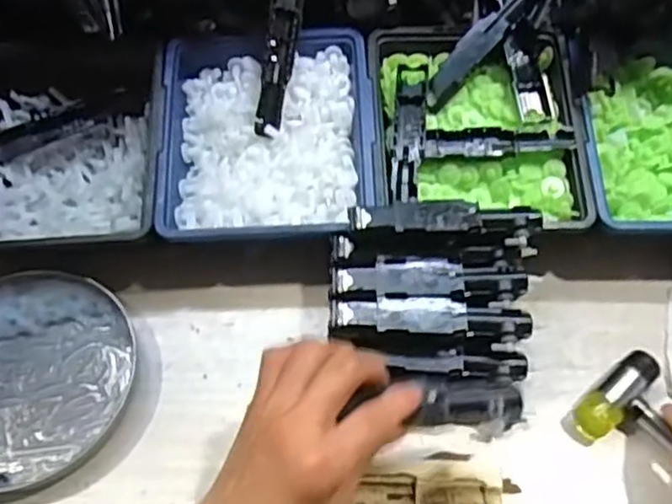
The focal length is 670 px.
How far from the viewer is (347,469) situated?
295 mm

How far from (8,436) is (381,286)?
253 millimetres

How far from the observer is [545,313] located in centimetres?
47.2

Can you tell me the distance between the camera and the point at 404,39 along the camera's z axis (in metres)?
0.50

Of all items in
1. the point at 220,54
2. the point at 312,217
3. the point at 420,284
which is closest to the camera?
the point at 420,284

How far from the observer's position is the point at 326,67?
0.50 meters

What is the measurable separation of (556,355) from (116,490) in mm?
293

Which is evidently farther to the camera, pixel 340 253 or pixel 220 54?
pixel 220 54

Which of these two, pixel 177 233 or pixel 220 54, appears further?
pixel 220 54

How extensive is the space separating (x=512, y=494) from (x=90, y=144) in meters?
0.39

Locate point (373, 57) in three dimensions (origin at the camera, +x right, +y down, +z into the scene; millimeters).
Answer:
(27, -141, 488)

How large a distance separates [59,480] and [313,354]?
198 millimetres

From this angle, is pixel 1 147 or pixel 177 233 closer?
pixel 177 233

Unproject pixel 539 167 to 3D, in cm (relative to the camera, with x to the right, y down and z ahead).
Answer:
(14.1, -5.9, 46.4)

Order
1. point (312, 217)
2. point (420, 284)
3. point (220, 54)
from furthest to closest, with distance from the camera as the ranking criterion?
point (220, 54) → point (312, 217) → point (420, 284)

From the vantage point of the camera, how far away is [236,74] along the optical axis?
499 mm

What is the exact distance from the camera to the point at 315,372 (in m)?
0.32

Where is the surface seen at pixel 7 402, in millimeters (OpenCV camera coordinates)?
(-213, 98, 435)

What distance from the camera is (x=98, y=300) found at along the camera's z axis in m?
0.46

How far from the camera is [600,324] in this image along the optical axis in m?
0.47

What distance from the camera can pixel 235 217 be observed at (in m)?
0.45

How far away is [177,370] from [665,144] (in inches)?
14.95

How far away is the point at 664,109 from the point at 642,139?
28mm
